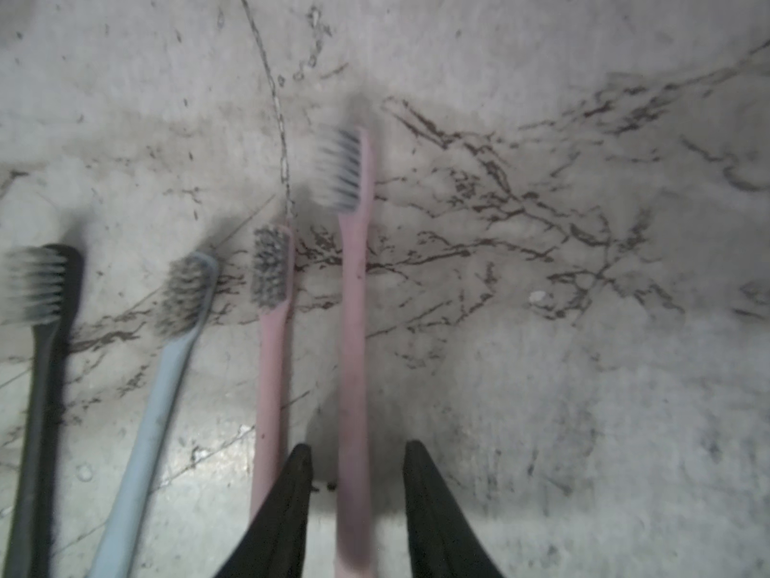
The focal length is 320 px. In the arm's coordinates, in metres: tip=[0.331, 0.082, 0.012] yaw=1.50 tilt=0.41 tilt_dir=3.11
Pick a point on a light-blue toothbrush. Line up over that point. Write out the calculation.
Light-blue toothbrush: pixel (156, 400)
Spot straight below the gripper: (359, 465)
Offset right in the picture ≈ -0.062 m
Offset up in the picture ≈ 0.016 m
Picture right, in the arm's axes = (cos(yaw), sin(yaw)) = (cos(1.50), sin(1.50)) = (0.071, 0.997)
Picture up, in the arm's axes = (-sin(yaw), cos(yaw)) = (-0.997, 0.071)
Move = offset right × picture right + offset up × picture up = -0.062 × (0.071, 0.997) + 0.016 × (-0.997, 0.071) = (-0.020, -0.061) m
Goal = tip + move = (0.331, 0.082) + (-0.020, -0.061) = (0.311, 0.021) m
Distance to move = √((-0.020)² + (-0.061)²) = 0.064 m
Lined up before the move (within 0.02 m)? 0.064 ≥ 0.02, so no
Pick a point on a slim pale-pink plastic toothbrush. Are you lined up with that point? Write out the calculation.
Slim pale-pink plastic toothbrush: pixel (353, 325)
Spot straight below the gripper: (359, 465)
Offset right in the picture ≈ -0.003 m
Offset up in the picture ≈ 0.039 m
Picture right, in the arm's axes = (cos(yaw), sin(yaw)) = (cos(1.50), sin(1.50)) = (0.071, 0.997)
Picture up, in the arm's axes = (-sin(yaw), cos(yaw)) = (-0.997, 0.071)
Move = offset right × picture right + offset up × picture up = -0.003 × (0.071, 0.997) + 0.039 × (-0.997, 0.071) = (-0.039, 0.000) m
Goal = tip + move = (0.331, 0.082) + (-0.039, 0.000) = (0.292, 0.082) m
Distance to move = √((-0.039)² + 0.000²) = 0.039 m
Lined up (within 0.02 m)? 0.039 ≥ 0.02, so no
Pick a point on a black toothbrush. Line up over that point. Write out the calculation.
Black toothbrush: pixel (39, 400)
Spot straight below the gripper: (359, 465)
Offset right in the picture ≈ -0.096 m
Offset up in the picture ≈ 0.016 m
Picture right, in the arm's axes = (cos(yaw), sin(yaw)) = (cos(1.50), sin(1.50)) = (0.071, 0.997)
Picture up, in the arm's axes = (-sin(yaw), cos(yaw)) = (-0.997, 0.071)
Move = offset right × picture right + offset up × picture up = -0.096 × (0.071, 0.997) + 0.016 × (-0.997, 0.071) = (-0.023, -0.095) m
Goal = tip + move = (0.331, 0.082) + (-0.023, -0.095) = (0.308, -0.013) m
Distance to move = √((-0.023)² + (-0.095)²) = 0.098 m
Lined up before the move (within 0.02 m)? 0.098 ≥ 0.02, so no
